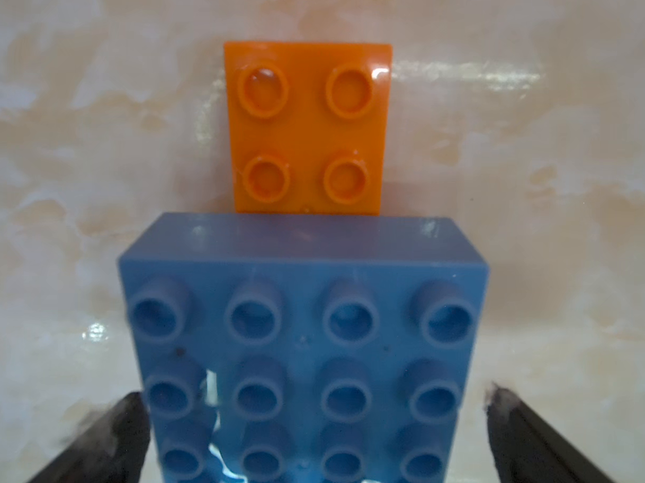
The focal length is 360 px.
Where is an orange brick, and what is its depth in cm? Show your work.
Position in the image: (307, 129)
Opposite edges: (229, 126), (386, 129)
Size in the image = sqrt((386 - 229)^2 + (129 - 126)^2) = 157 px
Actual size ≈ 3.3 cm
Depth = focal length * actual size / size in the image = 360 * 3.3 / 157 = 7.6 cm
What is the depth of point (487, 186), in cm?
9.6
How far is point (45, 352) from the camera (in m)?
0.116
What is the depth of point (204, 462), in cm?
8.0
